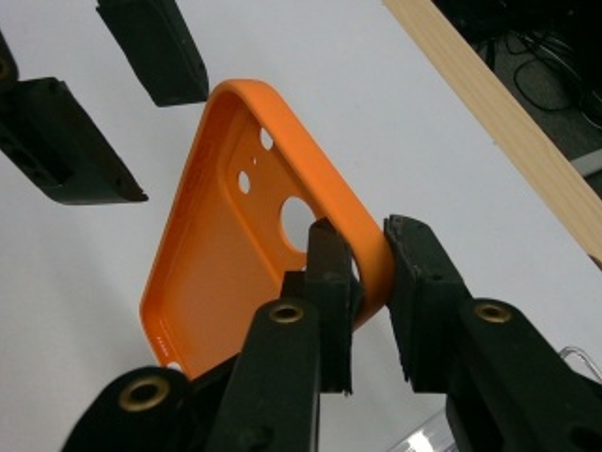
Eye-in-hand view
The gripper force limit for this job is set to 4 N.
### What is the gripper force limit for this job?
The gripper force limit is 4 N.

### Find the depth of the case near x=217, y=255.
~5.5 inches

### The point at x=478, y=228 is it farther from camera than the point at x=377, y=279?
yes

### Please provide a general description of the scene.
Black gripper fingers hold an orange case with several cut-out holes above a pale, flat surface. Other black fingers extend in from the upper left, and part of a clear object is visible at the lower right. A light wooden edge runs along the upper right, with dark cables beyond it.

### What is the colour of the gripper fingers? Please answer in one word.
Black

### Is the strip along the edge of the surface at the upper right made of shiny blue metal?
No, it looks like light wood.

